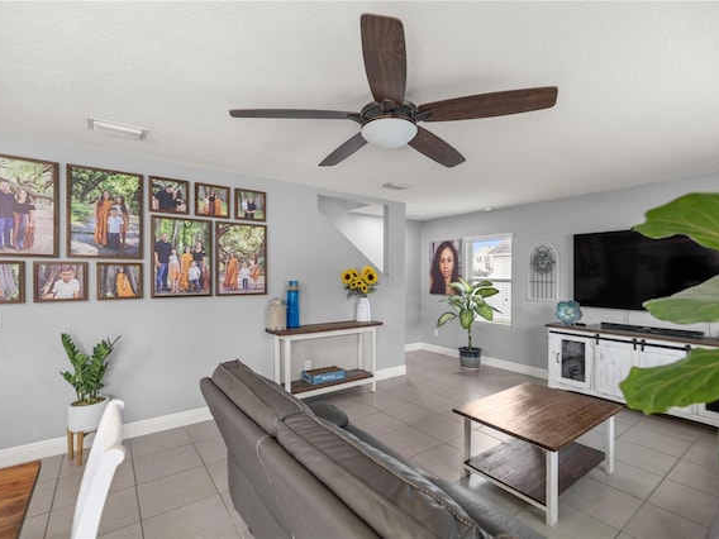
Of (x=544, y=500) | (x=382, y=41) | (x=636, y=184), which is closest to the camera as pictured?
(x=382, y=41)

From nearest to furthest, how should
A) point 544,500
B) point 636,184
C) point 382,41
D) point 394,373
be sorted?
point 382,41 < point 544,500 < point 636,184 < point 394,373

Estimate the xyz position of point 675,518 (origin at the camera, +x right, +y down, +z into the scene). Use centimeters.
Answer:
(183, 144, 208)

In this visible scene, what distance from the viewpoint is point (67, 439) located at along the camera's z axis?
114 inches

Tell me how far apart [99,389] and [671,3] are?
13.4 ft

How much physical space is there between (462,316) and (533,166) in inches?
98.4

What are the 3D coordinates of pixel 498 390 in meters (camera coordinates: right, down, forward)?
(1.66, 1.45, 4.35)

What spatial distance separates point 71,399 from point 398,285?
11.8 feet

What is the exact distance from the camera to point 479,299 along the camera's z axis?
518 cm

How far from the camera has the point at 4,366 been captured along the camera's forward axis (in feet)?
9.06

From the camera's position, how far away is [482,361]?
559 centimetres

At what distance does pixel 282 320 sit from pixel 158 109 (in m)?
2.22

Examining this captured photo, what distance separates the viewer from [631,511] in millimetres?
2140

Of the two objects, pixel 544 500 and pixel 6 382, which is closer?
pixel 544 500

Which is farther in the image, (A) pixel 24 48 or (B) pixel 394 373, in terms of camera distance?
(B) pixel 394 373

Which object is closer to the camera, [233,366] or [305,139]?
[233,366]

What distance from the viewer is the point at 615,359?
3698 mm

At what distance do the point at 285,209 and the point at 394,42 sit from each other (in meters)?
2.86

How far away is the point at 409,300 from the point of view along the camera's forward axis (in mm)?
6727

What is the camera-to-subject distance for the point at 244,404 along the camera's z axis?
5.19ft

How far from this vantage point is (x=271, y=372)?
12.7ft

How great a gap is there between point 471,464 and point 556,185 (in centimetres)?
309

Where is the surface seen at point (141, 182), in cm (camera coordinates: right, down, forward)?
(-191, -76, 326)
